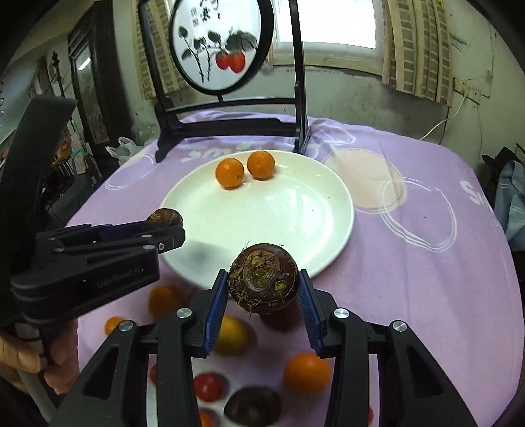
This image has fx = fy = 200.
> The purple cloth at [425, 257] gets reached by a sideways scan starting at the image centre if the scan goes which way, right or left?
right
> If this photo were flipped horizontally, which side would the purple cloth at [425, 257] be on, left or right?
left
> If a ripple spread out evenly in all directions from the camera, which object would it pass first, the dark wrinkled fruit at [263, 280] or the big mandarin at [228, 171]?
the dark wrinkled fruit
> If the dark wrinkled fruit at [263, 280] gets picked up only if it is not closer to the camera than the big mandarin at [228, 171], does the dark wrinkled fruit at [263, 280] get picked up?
no
